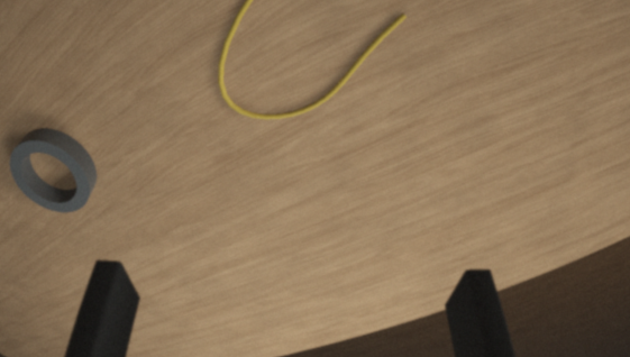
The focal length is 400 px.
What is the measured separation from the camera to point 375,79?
0.36m

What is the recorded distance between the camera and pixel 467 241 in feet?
1.68

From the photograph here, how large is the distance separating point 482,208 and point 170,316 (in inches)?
20.32

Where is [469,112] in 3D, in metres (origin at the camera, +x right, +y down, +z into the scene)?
(0.156, -0.068, 0.384)

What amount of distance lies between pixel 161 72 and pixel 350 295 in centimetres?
41.5

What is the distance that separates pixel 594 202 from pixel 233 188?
0.48 m

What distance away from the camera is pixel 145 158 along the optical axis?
0.41 m

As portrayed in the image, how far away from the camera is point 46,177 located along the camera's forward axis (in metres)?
0.42

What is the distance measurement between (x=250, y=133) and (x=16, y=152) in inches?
10.60

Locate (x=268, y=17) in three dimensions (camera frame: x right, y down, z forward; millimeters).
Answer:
(-37, -136, 319)

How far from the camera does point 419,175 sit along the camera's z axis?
43.6 cm

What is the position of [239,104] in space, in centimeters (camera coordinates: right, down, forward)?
(-7.1, -7.0, 37.3)

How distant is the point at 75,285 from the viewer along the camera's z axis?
0.56 meters

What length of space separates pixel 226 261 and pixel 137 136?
0.22 metres

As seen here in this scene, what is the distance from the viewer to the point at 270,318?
624mm

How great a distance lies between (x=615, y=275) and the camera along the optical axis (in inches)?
71.17

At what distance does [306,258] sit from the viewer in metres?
0.52
